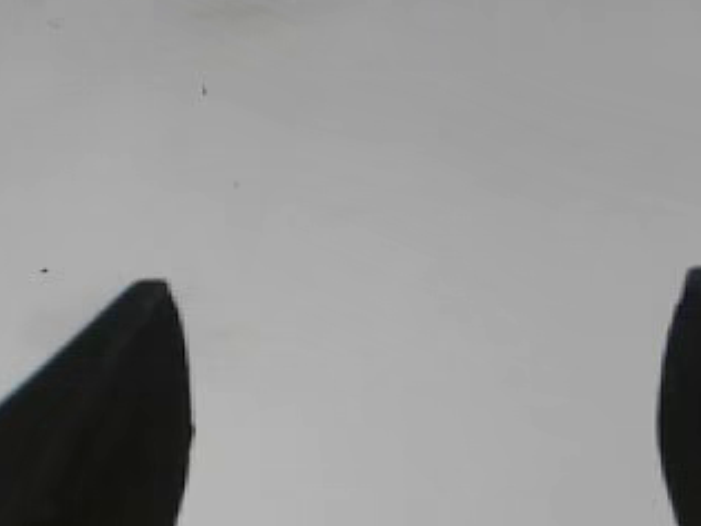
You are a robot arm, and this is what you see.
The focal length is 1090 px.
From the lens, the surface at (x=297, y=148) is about 39.3 centimeters away.
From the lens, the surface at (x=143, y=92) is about 41.1 centimeters away.
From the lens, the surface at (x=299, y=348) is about 34.7 centimeters away.
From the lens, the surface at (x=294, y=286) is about 36.0 centimeters away.
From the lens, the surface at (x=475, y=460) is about 32.3 centimeters away.
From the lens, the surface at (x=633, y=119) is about 39.2 centimeters away.
